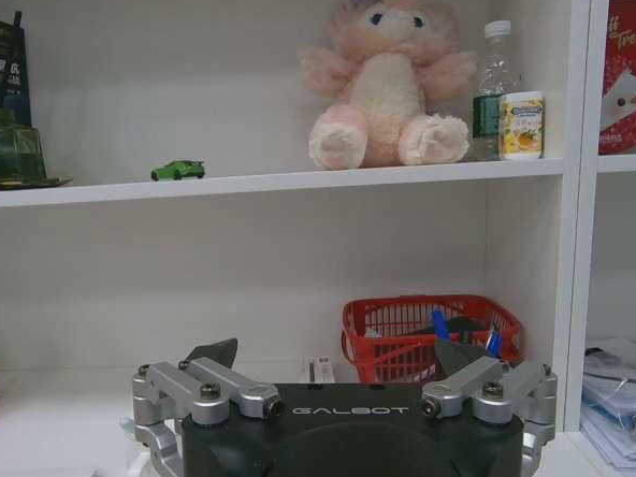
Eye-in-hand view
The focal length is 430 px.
please estimate depth for the point at (598, 300)
Answer in inches. Format: JSON
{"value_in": 29.5}
camera to the point at (341, 60) distance pls
Answer in inches. Format: JSON
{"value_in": 23.5}
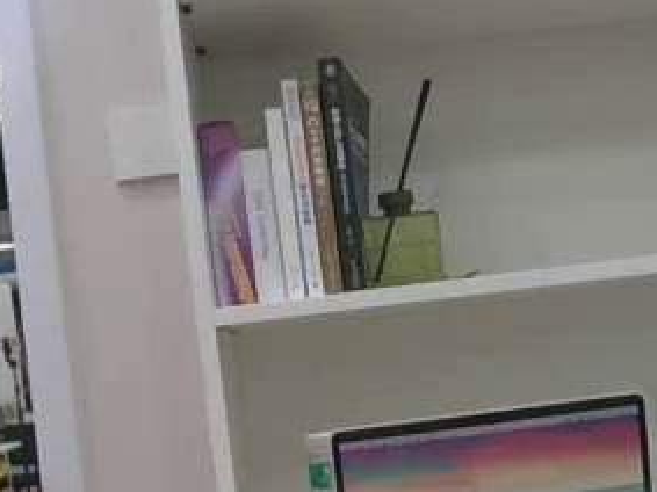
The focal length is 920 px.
please estimate depth for the point at (381, 321)
Answer in inches. Format: JSON
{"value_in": 45.8}
camera to the point at (128, 142) distance pls
Answer in inches. Format: JSON
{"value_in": 46.7}
